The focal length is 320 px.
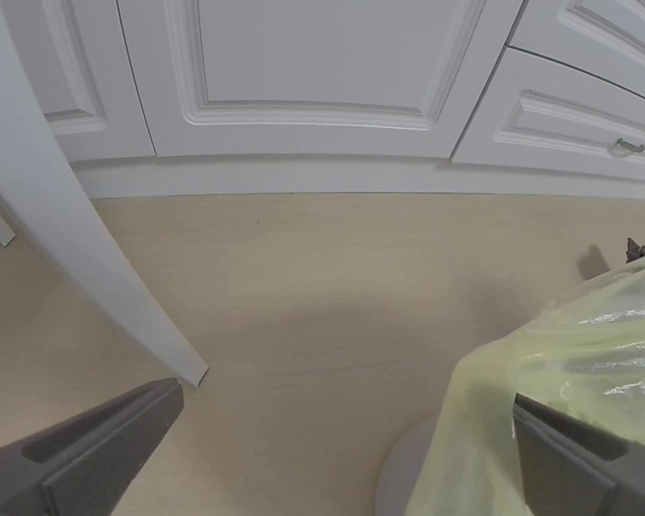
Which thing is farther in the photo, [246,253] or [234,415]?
[246,253]

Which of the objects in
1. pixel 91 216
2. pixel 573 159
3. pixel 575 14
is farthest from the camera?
pixel 573 159

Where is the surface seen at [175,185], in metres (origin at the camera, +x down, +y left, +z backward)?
(-0.101, 0.209, -0.416)

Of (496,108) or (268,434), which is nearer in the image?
(268,434)

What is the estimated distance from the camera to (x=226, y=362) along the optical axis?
1.067ft

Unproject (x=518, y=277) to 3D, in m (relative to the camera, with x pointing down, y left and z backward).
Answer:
(0.034, -0.298, -0.436)

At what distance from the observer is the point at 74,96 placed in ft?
0.86

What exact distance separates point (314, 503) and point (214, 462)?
10.3 cm

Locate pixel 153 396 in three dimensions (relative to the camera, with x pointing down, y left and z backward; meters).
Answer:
(0.040, 0.048, -0.080)

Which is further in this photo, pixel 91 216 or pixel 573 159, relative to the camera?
pixel 573 159

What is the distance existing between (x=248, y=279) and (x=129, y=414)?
31.7cm

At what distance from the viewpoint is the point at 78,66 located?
9.32 inches

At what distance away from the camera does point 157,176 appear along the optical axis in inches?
15.50

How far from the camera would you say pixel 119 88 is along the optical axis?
270mm

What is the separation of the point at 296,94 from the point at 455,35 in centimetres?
18.5

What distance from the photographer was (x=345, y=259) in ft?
1.37

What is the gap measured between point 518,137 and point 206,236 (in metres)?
0.47

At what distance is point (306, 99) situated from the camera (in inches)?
12.78

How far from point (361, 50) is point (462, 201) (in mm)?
327

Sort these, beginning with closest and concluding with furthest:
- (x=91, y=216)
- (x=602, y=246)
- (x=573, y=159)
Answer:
(x=91, y=216), (x=573, y=159), (x=602, y=246)

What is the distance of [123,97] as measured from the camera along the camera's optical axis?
0.922 feet

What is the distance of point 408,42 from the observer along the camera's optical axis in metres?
0.28

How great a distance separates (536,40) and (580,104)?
0.514 ft
